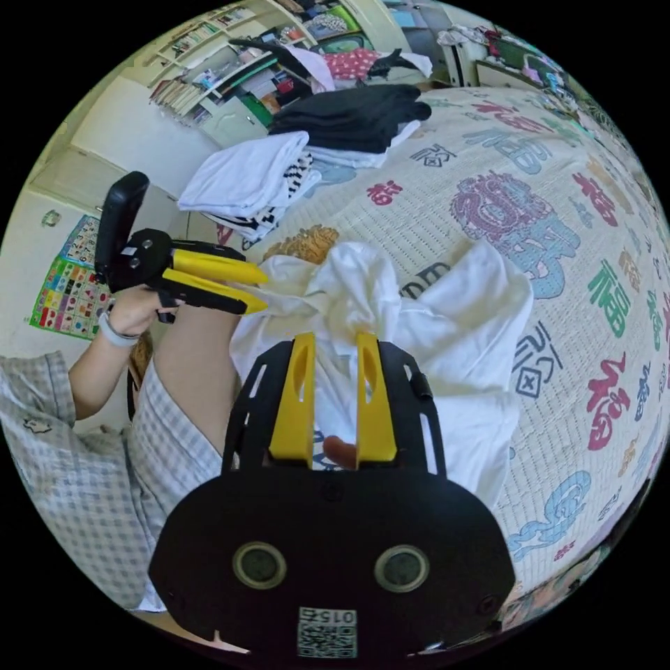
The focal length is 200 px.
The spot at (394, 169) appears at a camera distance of 215 mm.
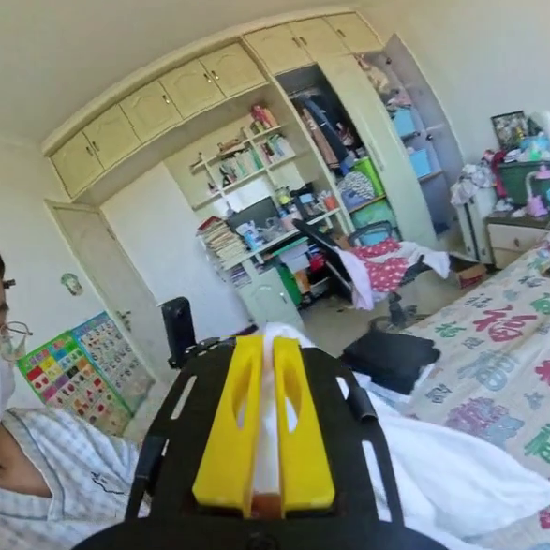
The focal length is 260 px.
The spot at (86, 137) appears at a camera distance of 1901 mm.
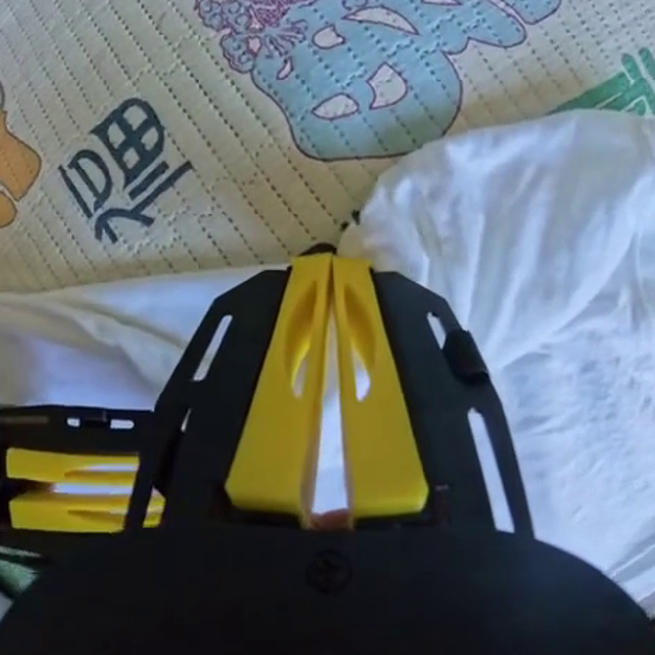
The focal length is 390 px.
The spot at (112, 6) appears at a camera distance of 139 mm.
